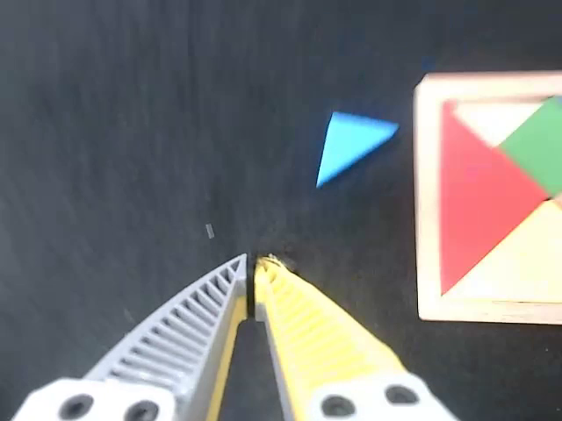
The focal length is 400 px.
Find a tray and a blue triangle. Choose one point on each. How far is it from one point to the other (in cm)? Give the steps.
Tray: pixel (426, 202), depth ~ 19.9 cm
Blue triangle: pixel (351, 146), depth ~ 20.6 cm
Offset in the image plane ~ 4.6 cm
Depth offset = 20.6 - 19.9 = 0.7 cm
Distance = sqrt(offset in the image plane**2 + depth offset**2) = sqrt(4.6**2 + 0.7**2) = 4.7 cm
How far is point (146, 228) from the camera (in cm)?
23.3
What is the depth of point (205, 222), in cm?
22.6
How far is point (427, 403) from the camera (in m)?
0.07
